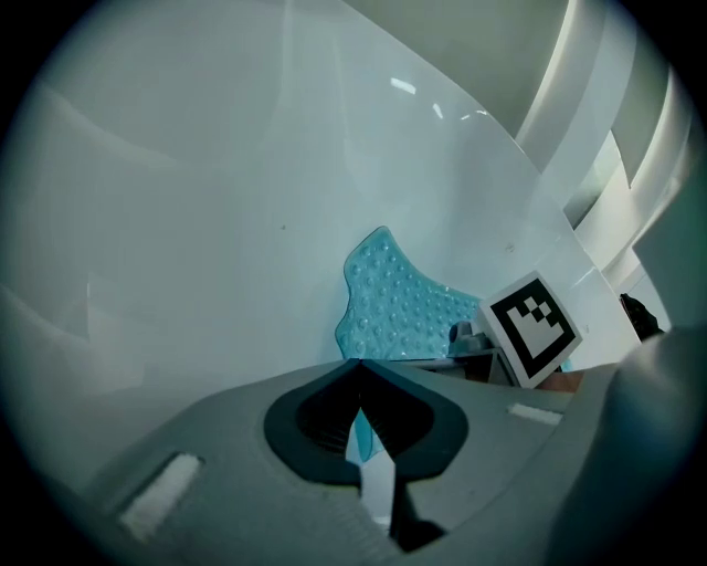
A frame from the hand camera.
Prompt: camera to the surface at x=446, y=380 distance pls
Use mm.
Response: about 68 mm

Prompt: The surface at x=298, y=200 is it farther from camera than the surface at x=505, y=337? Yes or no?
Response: yes

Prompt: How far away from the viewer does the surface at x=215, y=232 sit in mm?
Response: about 116 mm

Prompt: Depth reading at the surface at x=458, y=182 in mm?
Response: about 259 mm

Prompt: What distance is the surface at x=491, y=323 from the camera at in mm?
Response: about 91 mm

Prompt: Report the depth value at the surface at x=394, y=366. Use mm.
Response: about 91 mm

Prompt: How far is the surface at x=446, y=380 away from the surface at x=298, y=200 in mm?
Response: about 185 mm

